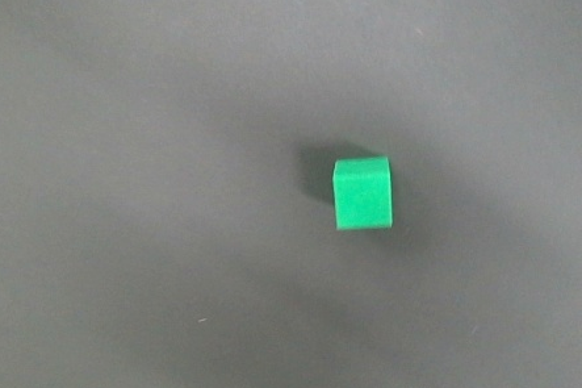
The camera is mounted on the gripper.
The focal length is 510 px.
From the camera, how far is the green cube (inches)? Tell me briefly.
Maybe 12 inches.
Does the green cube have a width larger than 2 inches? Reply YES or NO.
NO
